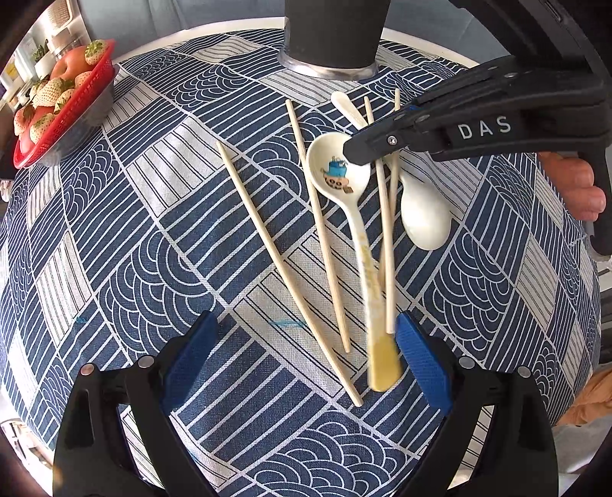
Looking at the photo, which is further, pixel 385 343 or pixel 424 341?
pixel 385 343

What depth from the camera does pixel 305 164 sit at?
5.66 inches

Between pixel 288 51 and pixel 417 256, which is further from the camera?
pixel 288 51

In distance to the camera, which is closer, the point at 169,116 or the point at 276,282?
the point at 276,282

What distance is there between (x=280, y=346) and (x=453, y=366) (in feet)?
0.272

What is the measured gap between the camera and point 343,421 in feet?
0.332

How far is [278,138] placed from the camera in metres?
0.158

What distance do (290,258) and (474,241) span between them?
0.447 feet

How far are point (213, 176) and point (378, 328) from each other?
0.456 feet

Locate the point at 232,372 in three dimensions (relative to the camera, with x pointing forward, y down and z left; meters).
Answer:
(0.107, 0.065, 0.038)

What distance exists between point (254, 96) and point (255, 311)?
0.178 meters

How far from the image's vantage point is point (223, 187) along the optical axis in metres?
0.141

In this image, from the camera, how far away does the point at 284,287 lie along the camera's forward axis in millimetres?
124

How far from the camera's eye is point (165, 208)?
0.439ft

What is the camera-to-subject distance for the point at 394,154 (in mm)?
158

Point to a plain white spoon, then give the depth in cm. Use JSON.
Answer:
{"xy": [425, 218], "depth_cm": 12.9}

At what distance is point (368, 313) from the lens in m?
0.120

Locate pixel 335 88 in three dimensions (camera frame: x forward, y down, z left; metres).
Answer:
(0.187, -0.155, -0.029)
